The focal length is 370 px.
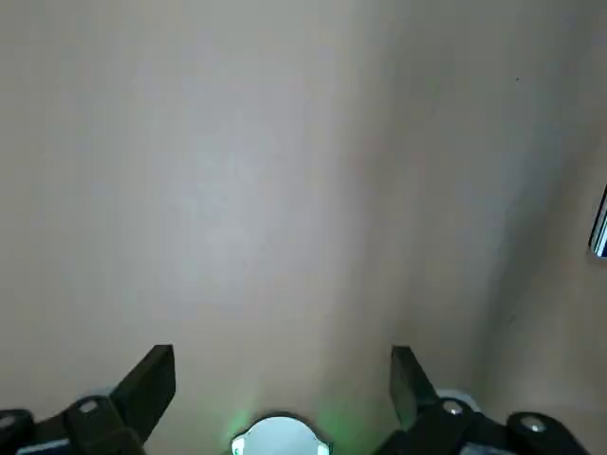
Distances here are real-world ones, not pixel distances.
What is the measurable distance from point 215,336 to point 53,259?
0.992 feet

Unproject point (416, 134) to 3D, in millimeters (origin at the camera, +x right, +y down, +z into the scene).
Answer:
(170, -150, 559)

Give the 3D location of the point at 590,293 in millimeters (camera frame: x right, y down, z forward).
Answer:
(495, 105, 633)

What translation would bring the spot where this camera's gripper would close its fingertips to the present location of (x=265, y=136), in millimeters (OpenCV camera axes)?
(-53, -198, 404)

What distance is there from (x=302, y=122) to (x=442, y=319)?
415 mm

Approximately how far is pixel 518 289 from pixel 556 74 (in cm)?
34.5

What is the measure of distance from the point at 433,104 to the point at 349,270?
291 mm

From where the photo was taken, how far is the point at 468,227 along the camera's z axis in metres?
0.600

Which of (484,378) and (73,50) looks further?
(484,378)

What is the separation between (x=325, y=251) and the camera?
0.612 metres

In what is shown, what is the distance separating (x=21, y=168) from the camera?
0.573m

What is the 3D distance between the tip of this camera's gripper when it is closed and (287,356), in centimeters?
54.2

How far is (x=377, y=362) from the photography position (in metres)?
0.672

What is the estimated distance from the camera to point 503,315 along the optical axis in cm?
64.5

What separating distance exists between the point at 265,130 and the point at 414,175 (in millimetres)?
243

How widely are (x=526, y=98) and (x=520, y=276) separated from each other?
290 millimetres

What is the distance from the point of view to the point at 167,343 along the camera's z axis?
2.170ft

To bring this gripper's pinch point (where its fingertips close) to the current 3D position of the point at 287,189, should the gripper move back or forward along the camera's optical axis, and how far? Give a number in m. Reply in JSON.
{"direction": "forward", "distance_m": 0.427}

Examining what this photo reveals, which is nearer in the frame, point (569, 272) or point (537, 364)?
point (569, 272)

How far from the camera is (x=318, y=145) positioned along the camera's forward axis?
564 mm

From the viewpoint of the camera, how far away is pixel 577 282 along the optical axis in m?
0.628

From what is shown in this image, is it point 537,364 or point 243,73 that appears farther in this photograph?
point 537,364

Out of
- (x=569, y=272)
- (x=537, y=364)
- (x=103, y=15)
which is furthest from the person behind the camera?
(x=537, y=364)

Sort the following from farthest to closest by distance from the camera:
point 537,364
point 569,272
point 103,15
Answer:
point 537,364
point 569,272
point 103,15

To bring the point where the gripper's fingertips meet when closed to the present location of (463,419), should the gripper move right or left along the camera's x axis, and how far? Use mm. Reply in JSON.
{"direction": "right", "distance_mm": 48}

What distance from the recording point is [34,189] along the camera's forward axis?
0.582 meters

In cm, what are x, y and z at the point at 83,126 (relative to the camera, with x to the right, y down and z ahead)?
(-33.7, -16.2, 55.6)
